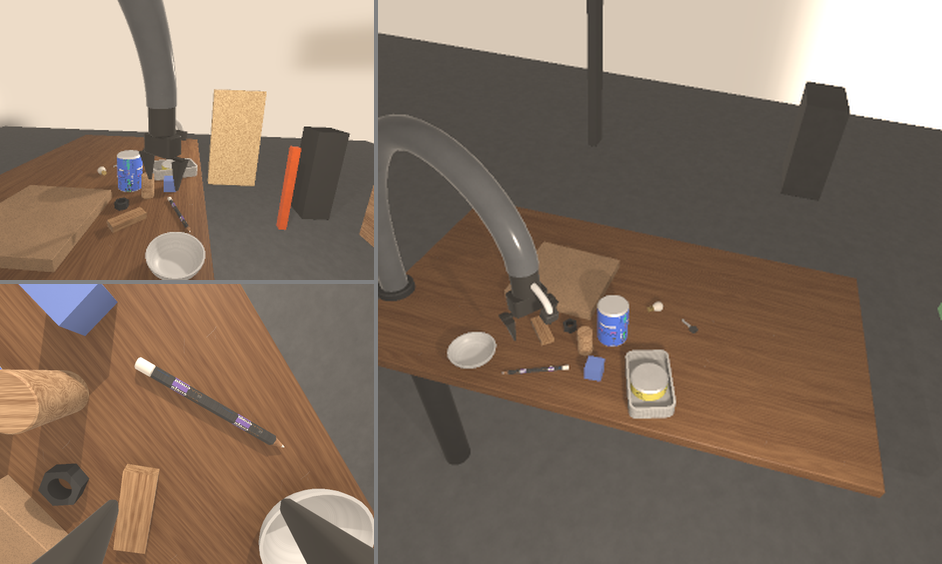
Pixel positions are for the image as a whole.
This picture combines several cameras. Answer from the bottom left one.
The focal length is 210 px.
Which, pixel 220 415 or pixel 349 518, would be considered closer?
pixel 220 415

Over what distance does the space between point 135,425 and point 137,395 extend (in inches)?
1.09

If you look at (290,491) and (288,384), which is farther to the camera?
(290,491)

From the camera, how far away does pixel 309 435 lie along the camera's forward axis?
0.192 m

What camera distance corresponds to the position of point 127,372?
6.82 inches

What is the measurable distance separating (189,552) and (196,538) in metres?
0.020

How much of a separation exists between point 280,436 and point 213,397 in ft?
0.236

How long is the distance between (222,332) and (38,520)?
235 millimetres

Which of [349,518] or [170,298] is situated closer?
[170,298]

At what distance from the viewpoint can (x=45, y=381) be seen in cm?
12.4

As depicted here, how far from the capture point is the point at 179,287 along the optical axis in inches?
6.27

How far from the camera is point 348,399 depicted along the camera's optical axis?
41.14 inches

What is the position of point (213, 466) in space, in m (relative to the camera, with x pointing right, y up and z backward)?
(0.025, -0.040, -0.196)

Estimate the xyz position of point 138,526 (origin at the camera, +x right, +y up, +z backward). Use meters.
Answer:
(-0.045, -0.095, -0.192)

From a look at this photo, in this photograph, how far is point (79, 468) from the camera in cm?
19.1

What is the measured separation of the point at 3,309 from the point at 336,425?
129.7cm

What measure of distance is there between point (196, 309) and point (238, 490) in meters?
0.167

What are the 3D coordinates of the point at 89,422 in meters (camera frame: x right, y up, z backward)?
(-0.086, 0.002, -0.182)

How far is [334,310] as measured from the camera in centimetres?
94.2

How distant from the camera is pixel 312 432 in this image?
0.191 m

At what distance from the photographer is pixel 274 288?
0.913 m
